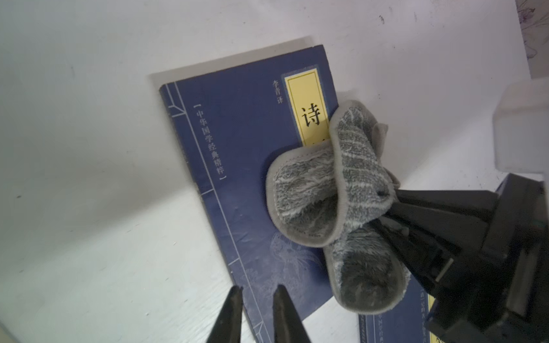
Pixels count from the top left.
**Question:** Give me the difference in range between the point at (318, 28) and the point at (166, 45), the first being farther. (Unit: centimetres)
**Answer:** 5.5 centimetres

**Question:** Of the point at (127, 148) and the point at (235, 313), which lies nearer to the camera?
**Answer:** the point at (235, 313)

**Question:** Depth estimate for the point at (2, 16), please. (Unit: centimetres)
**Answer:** 10.2 centimetres

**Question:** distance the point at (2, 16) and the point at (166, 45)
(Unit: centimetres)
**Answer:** 7.7 centimetres

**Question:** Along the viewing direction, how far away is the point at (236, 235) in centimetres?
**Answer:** 15.0 centimetres

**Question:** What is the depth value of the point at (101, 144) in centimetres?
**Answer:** 12.1 centimetres

